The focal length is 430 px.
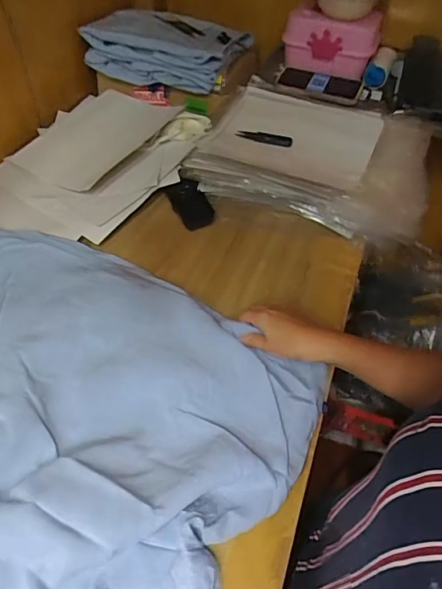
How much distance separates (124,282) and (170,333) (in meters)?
0.10

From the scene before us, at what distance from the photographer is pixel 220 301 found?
0.59m

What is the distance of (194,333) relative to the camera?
515mm

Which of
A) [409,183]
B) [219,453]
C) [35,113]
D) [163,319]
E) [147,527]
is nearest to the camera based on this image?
[147,527]

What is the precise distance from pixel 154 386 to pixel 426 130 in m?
0.61

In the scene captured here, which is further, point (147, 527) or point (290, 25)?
point (290, 25)

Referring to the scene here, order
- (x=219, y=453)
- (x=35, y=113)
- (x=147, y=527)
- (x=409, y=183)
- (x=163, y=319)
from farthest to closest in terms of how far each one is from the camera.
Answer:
(x=35, y=113) → (x=409, y=183) → (x=163, y=319) → (x=219, y=453) → (x=147, y=527)

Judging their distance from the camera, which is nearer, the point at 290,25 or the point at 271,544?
the point at 271,544

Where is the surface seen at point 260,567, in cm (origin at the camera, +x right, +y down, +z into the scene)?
(3.5, 24.4, 38.5)

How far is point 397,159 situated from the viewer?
26.38 inches

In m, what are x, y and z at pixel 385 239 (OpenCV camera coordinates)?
(0.245, -0.083, 0.641)

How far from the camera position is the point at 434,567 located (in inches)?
8.06

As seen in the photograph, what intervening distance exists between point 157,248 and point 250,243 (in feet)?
0.46

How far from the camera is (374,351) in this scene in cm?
44.7

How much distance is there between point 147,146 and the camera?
75.6cm

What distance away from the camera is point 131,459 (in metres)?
0.43

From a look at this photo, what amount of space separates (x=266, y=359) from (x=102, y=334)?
0.649 feet

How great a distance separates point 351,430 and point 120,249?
719 mm

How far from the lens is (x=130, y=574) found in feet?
1.23

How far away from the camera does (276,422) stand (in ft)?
1.51

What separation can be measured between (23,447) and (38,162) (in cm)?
50.0

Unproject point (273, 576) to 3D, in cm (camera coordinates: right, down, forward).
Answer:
(4.6, 24.9, 37.9)

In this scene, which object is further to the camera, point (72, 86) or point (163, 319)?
point (72, 86)
